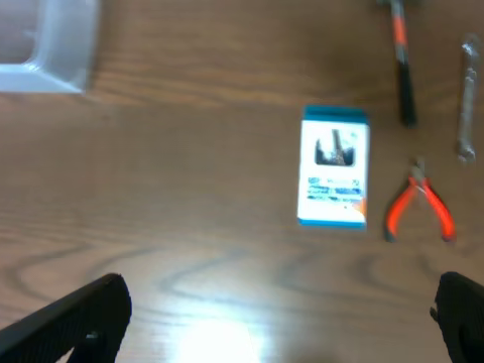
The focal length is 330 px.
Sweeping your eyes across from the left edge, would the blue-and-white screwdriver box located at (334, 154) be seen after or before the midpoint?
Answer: after
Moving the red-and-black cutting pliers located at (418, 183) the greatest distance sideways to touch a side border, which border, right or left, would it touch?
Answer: left
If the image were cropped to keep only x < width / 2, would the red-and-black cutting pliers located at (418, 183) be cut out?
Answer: yes
